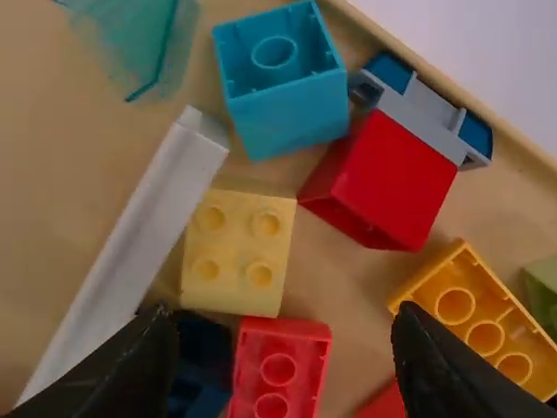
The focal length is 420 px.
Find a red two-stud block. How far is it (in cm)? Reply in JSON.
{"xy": [277, 374], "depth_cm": 14.8}
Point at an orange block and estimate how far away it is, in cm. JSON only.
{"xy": [481, 318], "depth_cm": 13.7}
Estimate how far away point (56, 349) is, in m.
0.111
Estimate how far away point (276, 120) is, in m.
0.118
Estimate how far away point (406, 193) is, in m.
0.121
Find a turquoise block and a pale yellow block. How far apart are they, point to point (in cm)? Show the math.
Turquoise block: pixel (288, 115), depth ≈ 11.7 cm
Pale yellow block: pixel (237, 252), depth ≈ 13.1 cm
Difference in the image plane ≈ 4.3 cm
Depth difference = 13.1 − 11.7 = 1.4 cm
Distance = √(difference in the image plane² + depth difference²) = √(4.3² + 1.4²) = 4.5 cm
